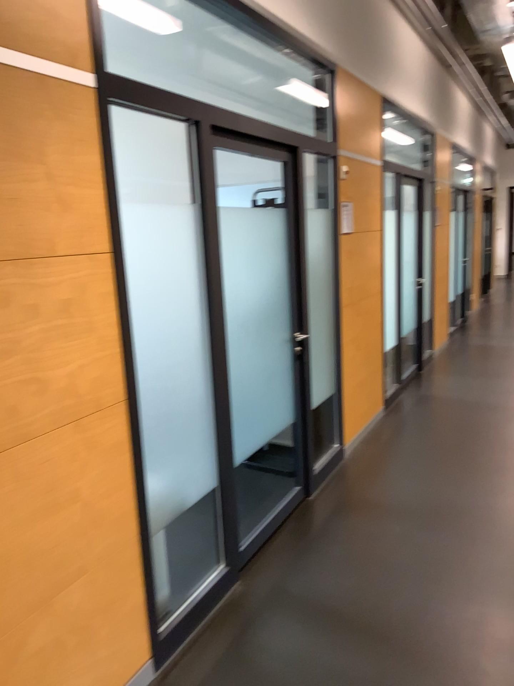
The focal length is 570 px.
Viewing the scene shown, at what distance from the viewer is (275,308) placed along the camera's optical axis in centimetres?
321

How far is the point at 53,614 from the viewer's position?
172 cm

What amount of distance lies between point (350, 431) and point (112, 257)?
2.99 metres

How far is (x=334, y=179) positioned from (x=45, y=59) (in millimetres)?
2537

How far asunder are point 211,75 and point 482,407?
354 cm

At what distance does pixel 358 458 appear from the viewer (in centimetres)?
405

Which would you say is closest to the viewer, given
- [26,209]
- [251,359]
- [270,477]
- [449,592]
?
[26,209]

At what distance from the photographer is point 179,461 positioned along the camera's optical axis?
2.34 m

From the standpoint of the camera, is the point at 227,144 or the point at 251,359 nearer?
the point at 227,144

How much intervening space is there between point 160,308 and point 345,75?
266 cm

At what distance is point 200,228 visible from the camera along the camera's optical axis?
8.22ft

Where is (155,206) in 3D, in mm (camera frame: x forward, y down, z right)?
(2168, -492, -384)

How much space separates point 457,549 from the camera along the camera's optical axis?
286cm

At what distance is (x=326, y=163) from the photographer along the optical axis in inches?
151

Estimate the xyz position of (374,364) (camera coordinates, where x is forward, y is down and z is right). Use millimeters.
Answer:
(4820, 246, 1009)

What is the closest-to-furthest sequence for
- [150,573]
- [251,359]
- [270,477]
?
[150,573], [251,359], [270,477]

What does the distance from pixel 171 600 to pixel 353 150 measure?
319cm

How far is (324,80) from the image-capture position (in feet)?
12.7

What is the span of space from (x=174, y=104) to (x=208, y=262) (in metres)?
0.68

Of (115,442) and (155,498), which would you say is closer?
(115,442)

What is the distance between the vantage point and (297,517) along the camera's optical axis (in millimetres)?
3268

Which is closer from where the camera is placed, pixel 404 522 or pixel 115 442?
pixel 115 442

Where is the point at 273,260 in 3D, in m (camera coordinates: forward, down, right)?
(3.17, -0.42, 0.10)
